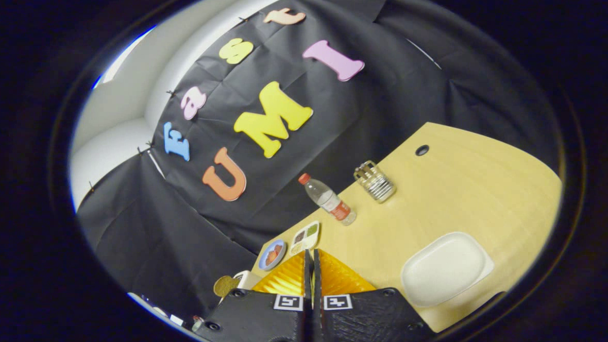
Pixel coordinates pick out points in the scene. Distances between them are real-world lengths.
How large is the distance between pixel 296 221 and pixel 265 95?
85.2cm

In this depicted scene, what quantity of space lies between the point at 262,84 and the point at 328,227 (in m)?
0.86

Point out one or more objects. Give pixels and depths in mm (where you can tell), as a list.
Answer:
- round blue plate [272,254]
- smooth white rounded-rectangular tray [444,268]
- compartment tray [305,237]: 623 mm

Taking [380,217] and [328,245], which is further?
[328,245]

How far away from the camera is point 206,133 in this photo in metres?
0.90

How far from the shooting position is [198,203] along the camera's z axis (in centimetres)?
99.9

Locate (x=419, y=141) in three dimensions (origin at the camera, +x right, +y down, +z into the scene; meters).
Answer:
(0.430, -0.132, 0.508)

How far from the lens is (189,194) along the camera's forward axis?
989 mm

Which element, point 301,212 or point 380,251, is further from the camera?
point 301,212

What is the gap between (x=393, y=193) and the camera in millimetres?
436

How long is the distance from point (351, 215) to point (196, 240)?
1.04 meters

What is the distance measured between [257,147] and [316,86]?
0.48m

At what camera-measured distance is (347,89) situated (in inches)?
27.09

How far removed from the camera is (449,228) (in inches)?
7.58

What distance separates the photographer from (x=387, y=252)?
0.28 m

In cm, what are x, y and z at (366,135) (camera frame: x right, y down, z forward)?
(30.0, -20.4, 75.7)

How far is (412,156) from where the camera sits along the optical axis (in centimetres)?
48.2

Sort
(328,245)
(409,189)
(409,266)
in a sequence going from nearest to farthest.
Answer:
(409,266)
(409,189)
(328,245)
